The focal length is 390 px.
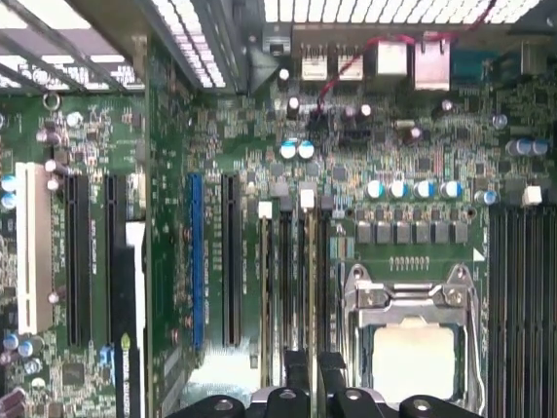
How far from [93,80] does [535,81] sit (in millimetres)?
231

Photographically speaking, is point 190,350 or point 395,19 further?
point 190,350

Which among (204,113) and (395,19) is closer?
(395,19)

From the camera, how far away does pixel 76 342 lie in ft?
0.65

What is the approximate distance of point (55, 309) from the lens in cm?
20.7

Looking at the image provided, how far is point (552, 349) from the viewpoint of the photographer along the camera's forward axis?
0.663 ft

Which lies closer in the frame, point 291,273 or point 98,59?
point 98,59

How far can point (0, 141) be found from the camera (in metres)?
0.21

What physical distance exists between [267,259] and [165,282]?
2.52 inches

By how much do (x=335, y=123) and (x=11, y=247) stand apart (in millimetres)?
185

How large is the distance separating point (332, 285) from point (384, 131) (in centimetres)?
8.7

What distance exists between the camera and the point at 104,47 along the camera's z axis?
0.15 m

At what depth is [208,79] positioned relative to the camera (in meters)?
0.18

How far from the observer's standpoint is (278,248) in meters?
0.20

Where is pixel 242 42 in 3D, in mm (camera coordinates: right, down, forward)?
(-16, -76, 178)

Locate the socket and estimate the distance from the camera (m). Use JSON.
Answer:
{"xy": [413, 347], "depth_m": 0.198}

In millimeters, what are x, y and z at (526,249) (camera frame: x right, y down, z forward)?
(135, 22, 205)

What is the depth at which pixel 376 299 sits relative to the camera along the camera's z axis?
7.89 inches
